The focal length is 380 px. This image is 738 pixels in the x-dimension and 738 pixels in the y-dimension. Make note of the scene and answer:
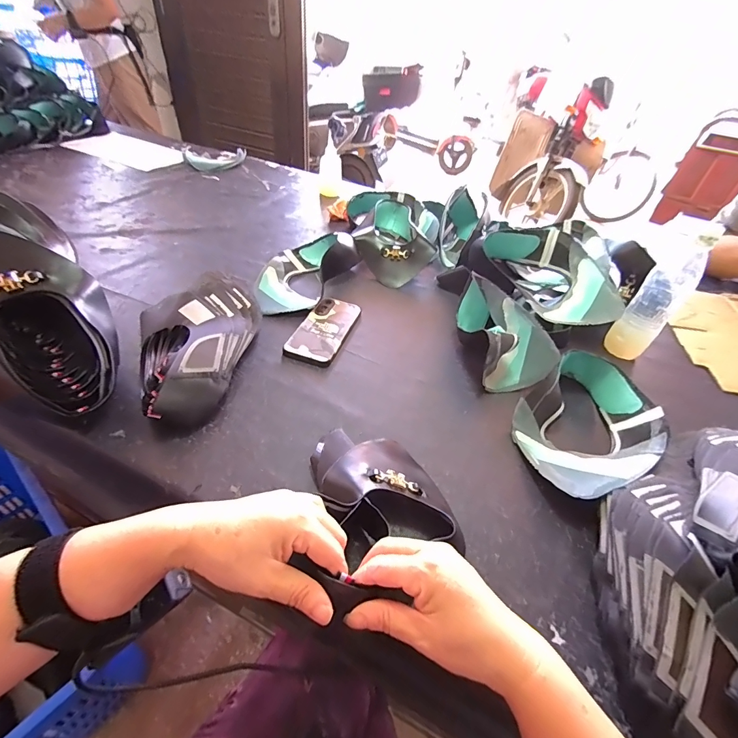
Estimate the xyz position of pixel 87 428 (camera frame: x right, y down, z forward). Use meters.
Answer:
(-0.341, 0.072, 0.459)

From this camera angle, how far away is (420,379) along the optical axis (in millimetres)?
587

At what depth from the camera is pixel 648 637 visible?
0.294 m

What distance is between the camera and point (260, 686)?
1.267 feet

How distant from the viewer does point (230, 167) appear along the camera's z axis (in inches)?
47.20

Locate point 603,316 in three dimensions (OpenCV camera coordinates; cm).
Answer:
(37.8, -8.5, 60.9)

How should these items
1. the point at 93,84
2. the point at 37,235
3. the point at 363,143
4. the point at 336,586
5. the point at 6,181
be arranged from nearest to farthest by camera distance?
the point at 336,586, the point at 37,235, the point at 6,181, the point at 93,84, the point at 363,143

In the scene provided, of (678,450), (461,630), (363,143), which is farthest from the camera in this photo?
(363,143)

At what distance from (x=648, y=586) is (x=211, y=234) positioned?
93.0 centimetres

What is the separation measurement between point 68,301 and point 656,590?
2.277 ft

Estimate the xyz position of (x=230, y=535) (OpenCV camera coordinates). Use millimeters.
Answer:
(-83, 100, 228)

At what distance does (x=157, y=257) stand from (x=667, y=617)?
3.025ft

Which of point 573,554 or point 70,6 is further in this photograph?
point 70,6

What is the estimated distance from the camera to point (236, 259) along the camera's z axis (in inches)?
30.26

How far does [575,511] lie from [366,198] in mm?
778

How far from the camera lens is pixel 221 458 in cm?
44.4

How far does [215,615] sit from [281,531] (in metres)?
0.943

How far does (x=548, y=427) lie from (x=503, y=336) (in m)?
0.139

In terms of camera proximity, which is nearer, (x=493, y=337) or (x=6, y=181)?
(x=493, y=337)

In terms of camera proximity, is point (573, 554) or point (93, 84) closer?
point (573, 554)

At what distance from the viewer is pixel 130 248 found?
0.794 m

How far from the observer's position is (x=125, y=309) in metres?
0.635

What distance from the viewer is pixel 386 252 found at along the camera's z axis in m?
0.767
